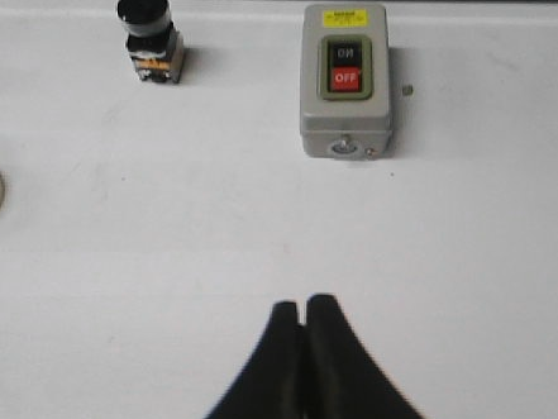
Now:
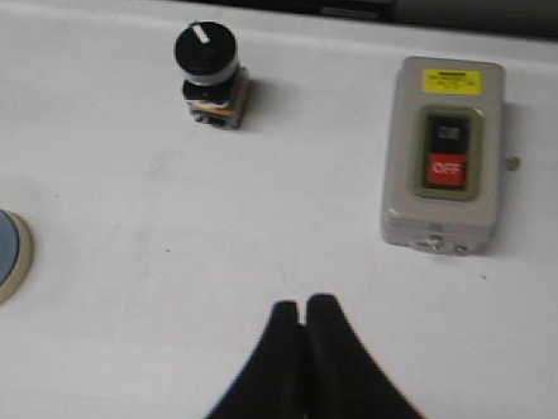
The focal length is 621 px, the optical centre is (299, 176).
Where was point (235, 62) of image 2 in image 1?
[168, 16]
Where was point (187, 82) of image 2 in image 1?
[130, 36]
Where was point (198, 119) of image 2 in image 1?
[143, 78]
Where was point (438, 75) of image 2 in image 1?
[334, 15]
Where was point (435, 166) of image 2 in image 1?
[337, 77]
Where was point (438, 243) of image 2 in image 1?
[349, 145]
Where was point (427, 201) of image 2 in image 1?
[333, 103]
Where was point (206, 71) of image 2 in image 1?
[144, 21]
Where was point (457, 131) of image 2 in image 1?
[352, 50]
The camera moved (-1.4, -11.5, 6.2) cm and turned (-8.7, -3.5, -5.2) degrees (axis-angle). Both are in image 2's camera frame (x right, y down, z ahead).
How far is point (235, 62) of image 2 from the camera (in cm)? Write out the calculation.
Match in image 1: (168, 16)
Lens distortion: small
Without the rotation = (168, 16) rotated by (8.7, 3.5, 5.2) degrees = (221, -97)
Disparity in y = -97 − 62 = -159 px
Pixels from centre = -97 − 176 = -273 px
Depth = (focal length × move down − pixels from centre × move ahead) ÷ disparity = (621 × (-11.5) − (-273) × 6.2) ÷ (-159) = (-7141.5 − (-1692.6)) ÷ (-159) = -5448.9 ÷ (-159) = 34.3 cm
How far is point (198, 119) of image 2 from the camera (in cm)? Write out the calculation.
Match in image 1: (143, 78)
Lens distortion: small
Without the rotation = (143, 78) rotated by (8.7, 3.5, 5.2) degrees = (192, -32)
Disparity in y = -32 − 119 = -151 px
Pixels from centre = -32 − 176 = -208 px
Depth = (focal length × move down − pixels from centre × move ahead) ÷ disparity = (621 × (-11.5) − (-208) × 6.2) ÷ (-151) = (-7141.5 − (-1289.6)) ÷ (-151) = -5851.9 ÷ (-151) = 38.8 cm
